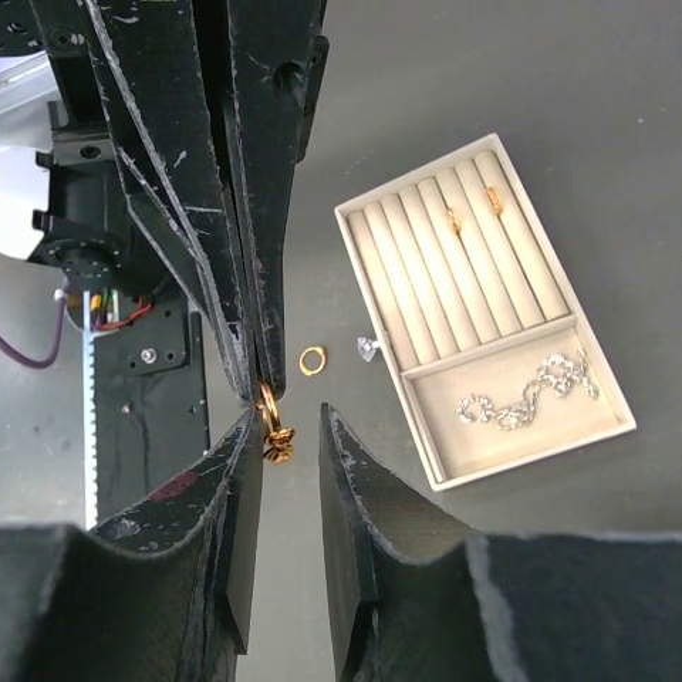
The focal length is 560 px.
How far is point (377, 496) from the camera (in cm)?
9.0
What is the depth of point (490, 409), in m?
0.391
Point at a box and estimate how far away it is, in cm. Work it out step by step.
Pixel: (473, 306)
Opposite edges: (386, 363), (568, 278)
Apparent size = √((568 - 386)² + (363 - 278)²) = 201 px
True size ≈ 13.4 cm
Distance from the camera = focal length × true size / apparent size = 560 × 13.4 / 201 = 37.3 cm
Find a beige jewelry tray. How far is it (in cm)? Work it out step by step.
Pixel: (462, 453)
Opposite edges: (381, 348), (567, 280)
Apparent size = √((567 - 381)² + (348 - 280)²) = 198 px
True size ≈ 13.3 cm
Distance from the camera = focal length × true size / apparent size = 560 × 13.3 / 198 = 37.6 cm
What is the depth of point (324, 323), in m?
0.456
